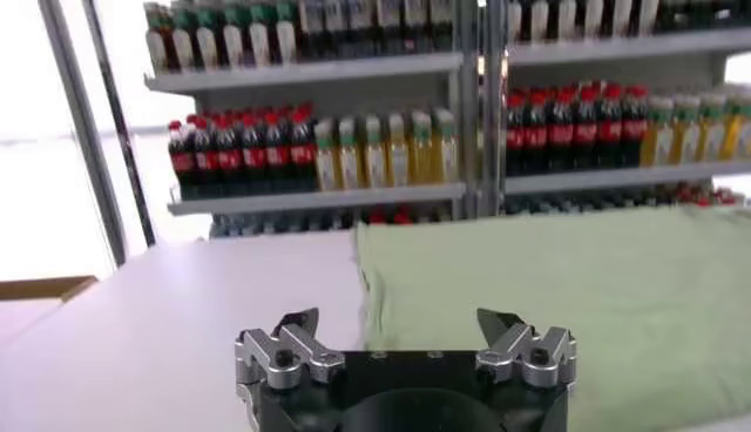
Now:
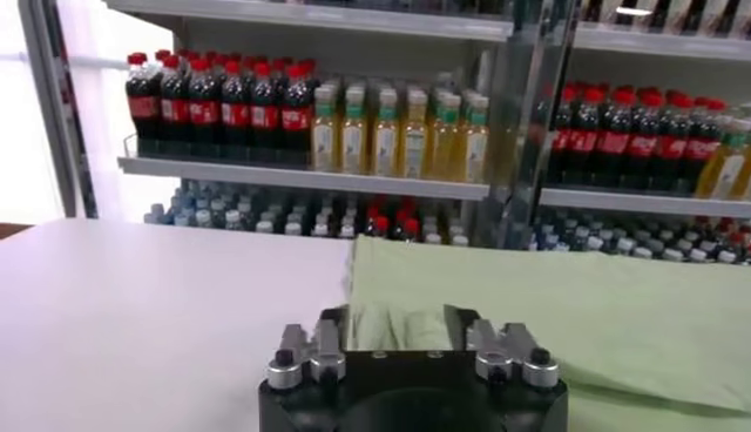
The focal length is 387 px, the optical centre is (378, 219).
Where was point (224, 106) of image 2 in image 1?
[245, 151]
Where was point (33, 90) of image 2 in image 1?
[81, 162]
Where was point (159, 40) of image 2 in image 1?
[181, 105]
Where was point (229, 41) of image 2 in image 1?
[240, 98]
